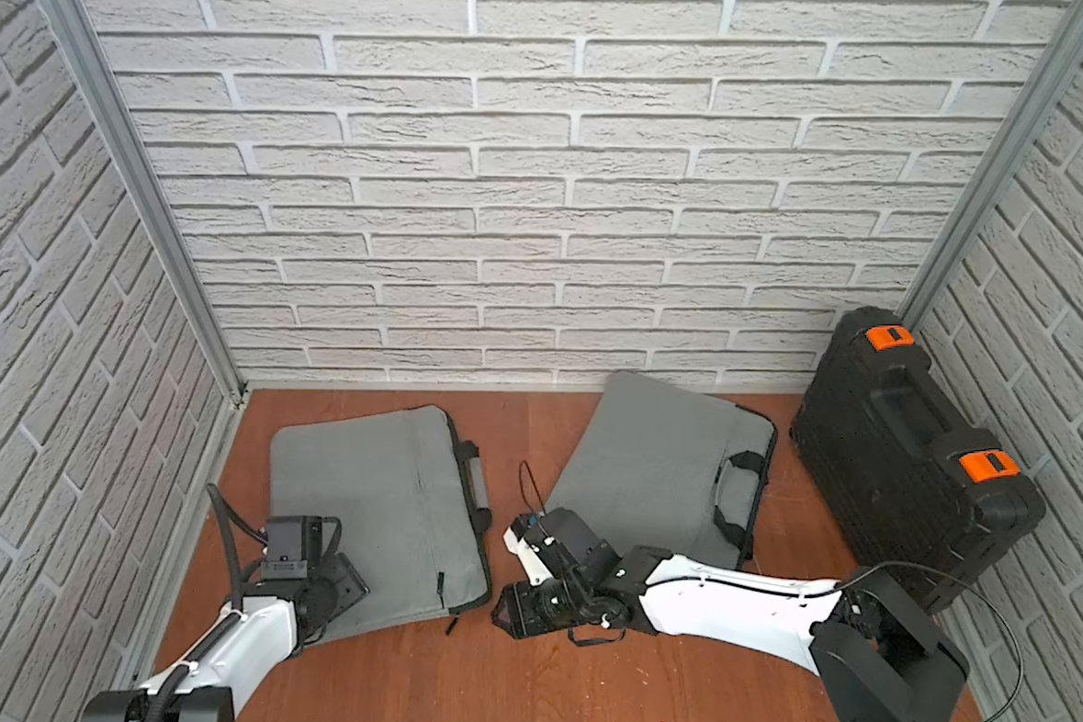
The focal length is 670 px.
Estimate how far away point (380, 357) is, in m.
1.222
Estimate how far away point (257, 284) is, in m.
1.102
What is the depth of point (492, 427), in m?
1.177
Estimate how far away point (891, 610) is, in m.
0.497
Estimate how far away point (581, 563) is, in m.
0.699
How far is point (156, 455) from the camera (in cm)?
101.7
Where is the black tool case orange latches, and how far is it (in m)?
(912, 488), 0.855 m
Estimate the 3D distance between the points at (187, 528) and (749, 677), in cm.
89.9
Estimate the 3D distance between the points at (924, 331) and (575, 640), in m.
0.825
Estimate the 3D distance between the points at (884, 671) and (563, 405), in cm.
79.2
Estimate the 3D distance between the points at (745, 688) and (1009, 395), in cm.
54.3
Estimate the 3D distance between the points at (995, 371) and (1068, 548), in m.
0.266
